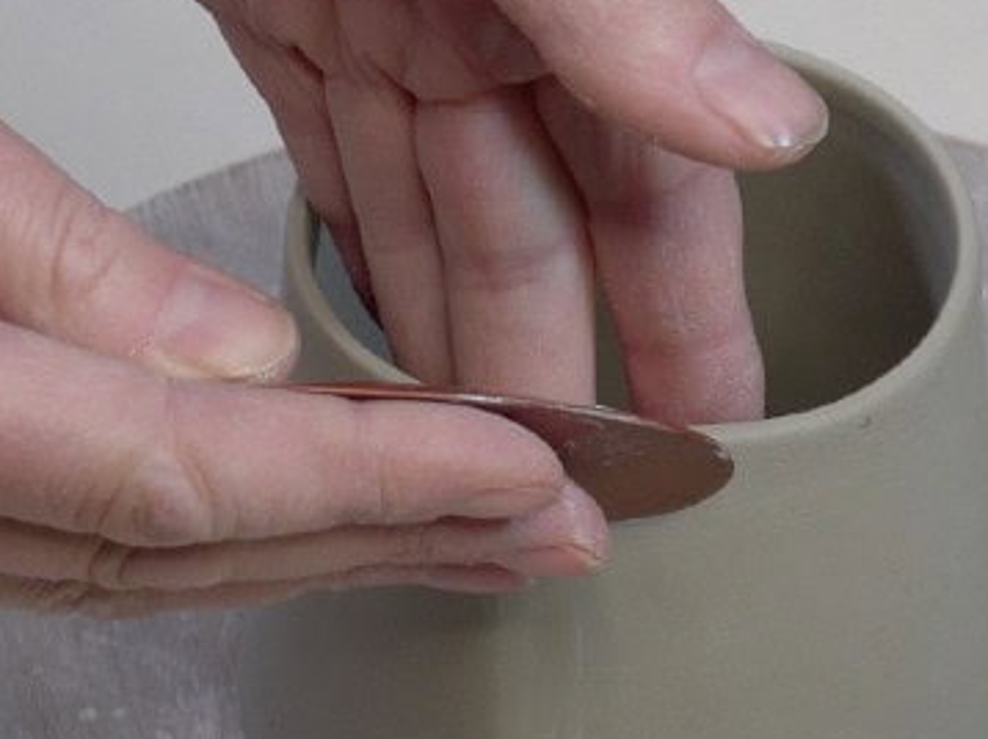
<question>Based on this photo, what's the distance between the spot at pixel x=500, y=103 and the clay cylinder @ x=688, y=641?</question>
<answer>roughly 7.6cm</answer>
<question>What depth does the camera see the spot at pixel x=500, y=103 at?</question>
<answer>roughly 60.3cm</answer>
<question>Seen from the camera, which is farther off, the clay cylinder or the spot at pixel x=936, y=64?</question>
<answer>the spot at pixel x=936, y=64</answer>
